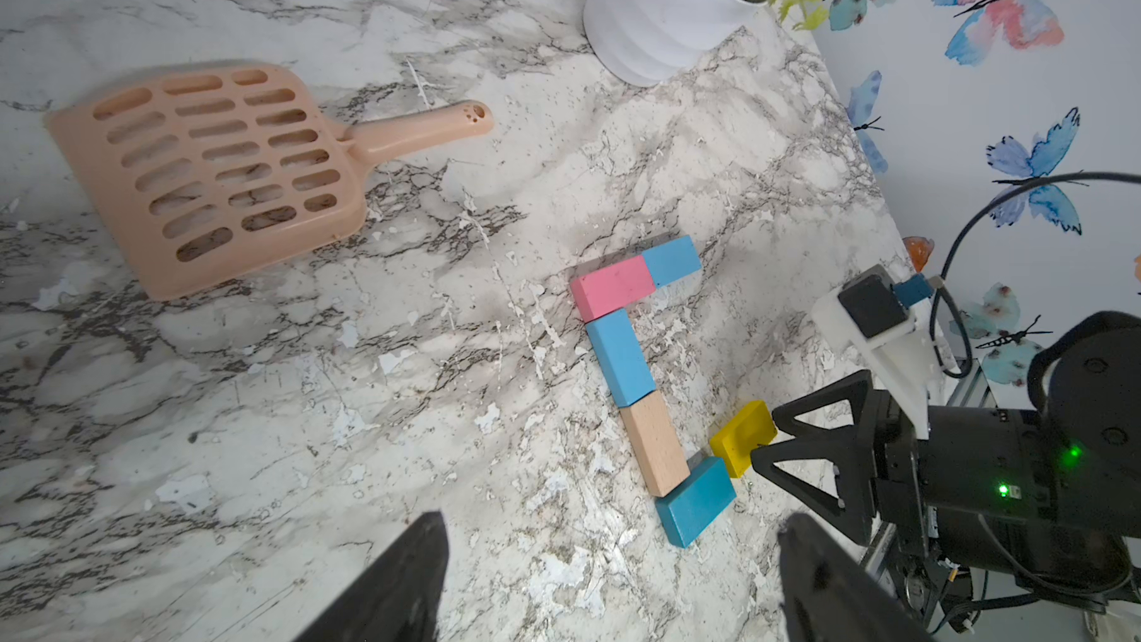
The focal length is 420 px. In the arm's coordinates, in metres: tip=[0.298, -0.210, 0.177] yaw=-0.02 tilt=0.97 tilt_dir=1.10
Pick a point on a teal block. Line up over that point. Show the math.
Teal block: pixel (697, 502)
Where the gripper would land: (445, 490)
Gap right in the image ≈ 0.165 m
Gap up in the image ≈ -0.011 m
Image right, in the arm's axes = (cos(yaw), sin(yaw)) = (cos(-0.02), sin(-0.02)) = (1.000, -0.020)
Image up, in the arm's axes = (-sin(yaw), cos(yaw)) = (0.020, 1.000)
Move = gap right × image right + gap up × image up = 0.165 × (1.000, -0.020) + (-0.011) × (0.020, 1.000) = (0.165, -0.014) m
New position = tip + move = (0.298, -0.210) + (0.165, -0.014) = (0.463, -0.224) m
Length of the move = √(0.165² + (-0.014)²) = 0.166 m
Lined up before moving (within 0.02 m)? 0.166 ≥ 0.02, so no
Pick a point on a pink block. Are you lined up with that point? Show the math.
Pink block: pixel (612, 292)
Where the gripper would land: (445, 490)
Gap right in the image ≈ 0.093 m
Gap up in the image ≈ 0.117 m
Image right, in the arm's axes = (cos(yaw), sin(yaw)) = (cos(-0.02), sin(-0.02)) = (1.000, -0.020)
Image up, in the arm's axes = (-sin(yaw), cos(yaw)) = (0.020, 1.000)
Move = gap right × image right + gap up × image up = 0.093 × (1.000, -0.020) + 0.117 × (0.020, 1.000) = (0.095, 0.115) m
New position = tip + move = (0.298, -0.210) + (0.095, 0.115) = (0.393, -0.095) m
Length of the move = √(0.095² + 0.115²) = 0.149 m
Lined up (within 0.02 m)? 0.149 ≥ 0.02, so no
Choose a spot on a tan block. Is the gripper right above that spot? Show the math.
Tan block: pixel (655, 444)
Where the gripper would land: (445, 490)
Gap right in the image ≈ 0.129 m
Gap up in the image ≈ 0.024 m
Image right, in the arm's axes = (cos(yaw), sin(yaw)) = (cos(-0.02), sin(-0.02)) = (1.000, -0.020)
Image up, in the arm's axes = (-sin(yaw), cos(yaw)) = (0.020, 1.000)
Move = gap right × image right + gap up × image up = 0.129 × (1.000, -0.020) + 0.024 × (0.020, 1.000) = (0.129, 0.021) m
New position = tip + move = (0.298, -0.210) + (0.129, 0.021) = (0.427, -0.189) m
Length of the move = √(0.129² + 0.021²) = 0.131 m
Lined up (within 0.02 m)? 0.131 ≥ 0.02, so no
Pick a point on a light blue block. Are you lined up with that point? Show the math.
Light blue block: pixel (619, 354)
Where the gripper would land: (445, 490)
Gap right in the image ≈ 0.098 m
Gap up in the image ≈ 0.077 m
Image right, in the arm's axes = (cos(yaw), sin(yaw)) = (cos(-0.02), sin(-0.02)) = (1.000, -0.020)
Image up, in the arm's axes = (-sin(yaw), cos(yaw)) = (0.020, 1.000)
Move = gap right × image right + gap up × image up = 0.098 × (1.000, -0.020) + 0.077 × (0.020, 1.000) = (0.100, 0.075) m
New position = tip + move = (0.298, -0.210) + (0.100, 0.075) = (0.398, -0.135) m
Length of the move = √(0.100² + 0.075²) = 0.125 m
Lined up (within 0.02 m)? 0.125 ≥ 0.02, so no
